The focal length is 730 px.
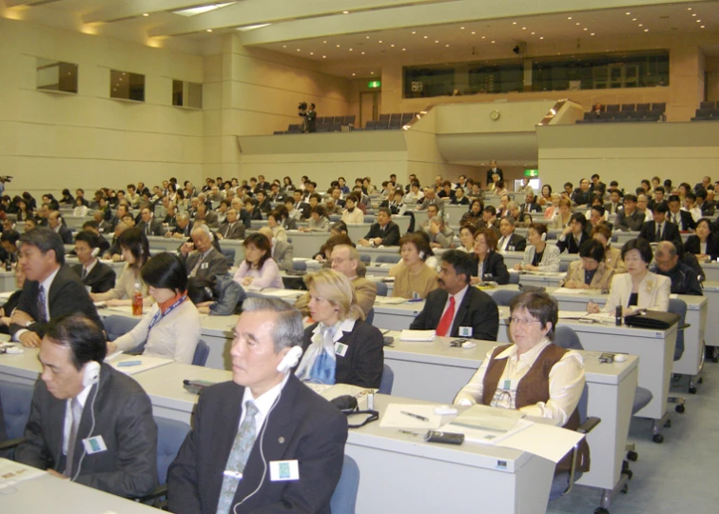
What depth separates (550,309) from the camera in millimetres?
3354

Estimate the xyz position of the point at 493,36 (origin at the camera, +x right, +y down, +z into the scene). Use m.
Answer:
(4.42, -7.28, 24.17)

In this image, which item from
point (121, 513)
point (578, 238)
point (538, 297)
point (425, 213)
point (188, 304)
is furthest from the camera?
point (425, 213)

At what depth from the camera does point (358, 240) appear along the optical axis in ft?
42.4

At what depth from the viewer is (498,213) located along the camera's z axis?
14.5m

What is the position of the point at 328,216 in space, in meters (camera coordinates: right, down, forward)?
(-0.64, -0.84, 15.22)

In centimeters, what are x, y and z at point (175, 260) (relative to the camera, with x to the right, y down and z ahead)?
(-103, 2, 411)

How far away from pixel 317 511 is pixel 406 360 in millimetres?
2157

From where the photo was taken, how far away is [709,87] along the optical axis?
2567cm

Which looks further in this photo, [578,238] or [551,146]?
[551,146]

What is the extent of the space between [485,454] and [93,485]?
1.37 m

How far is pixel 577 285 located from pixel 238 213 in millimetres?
9545

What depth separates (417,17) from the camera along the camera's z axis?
2139 centimetres

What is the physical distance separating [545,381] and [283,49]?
2375 centimetres

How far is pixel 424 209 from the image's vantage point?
16.3m

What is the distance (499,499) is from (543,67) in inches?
994

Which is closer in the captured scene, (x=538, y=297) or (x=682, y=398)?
(x=538, y=297)

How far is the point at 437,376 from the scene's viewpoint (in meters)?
4.23

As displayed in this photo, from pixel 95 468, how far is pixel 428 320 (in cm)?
288

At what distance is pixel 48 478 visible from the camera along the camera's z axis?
7.86 feet

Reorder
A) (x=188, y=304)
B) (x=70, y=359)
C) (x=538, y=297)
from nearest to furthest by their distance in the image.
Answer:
1. (x=70, y=359)
2. (x=538, y=297)
3. (x=188, y=304)

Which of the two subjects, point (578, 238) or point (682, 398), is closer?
point (682, 398)

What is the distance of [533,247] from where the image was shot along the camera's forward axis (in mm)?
8586
